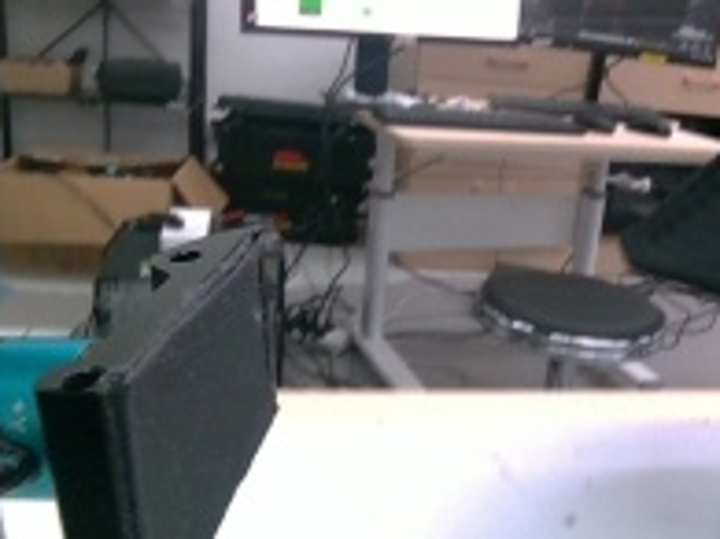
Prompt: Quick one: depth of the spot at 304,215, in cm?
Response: Approximately 280.7 centimeters.

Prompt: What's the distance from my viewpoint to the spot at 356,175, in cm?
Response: Approximately 275.1 centimeters.

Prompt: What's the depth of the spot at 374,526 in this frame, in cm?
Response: Approximately 36.2 centimeters.

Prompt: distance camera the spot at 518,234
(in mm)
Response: Approximately 2051 millimeters.

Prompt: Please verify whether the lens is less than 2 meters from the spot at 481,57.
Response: No.

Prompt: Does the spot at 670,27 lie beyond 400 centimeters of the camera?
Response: No.

